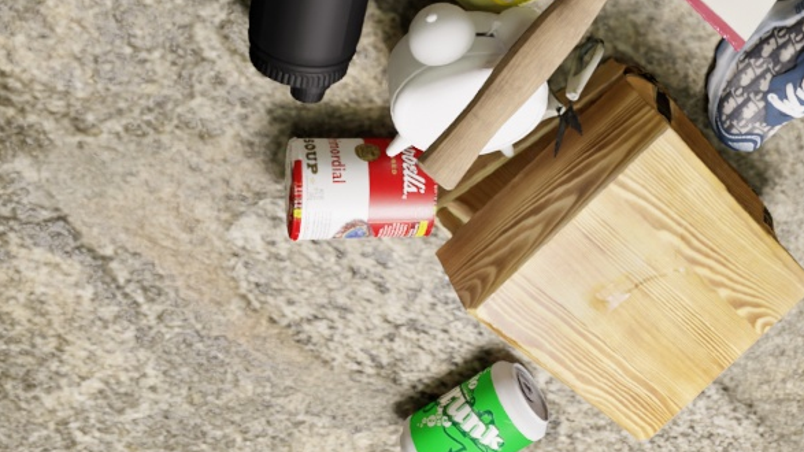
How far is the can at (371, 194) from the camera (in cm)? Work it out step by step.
Opposite edges: (289, 190), (437, 190)
True size ≈ 12.6 cm
Apparent size = 437 - 289 = 148 px
Focal length ≈ 1260 px
Distance from the camera = focal length × true size / apparent size = 1260 × 12.6 / 148 = 107.3 cm
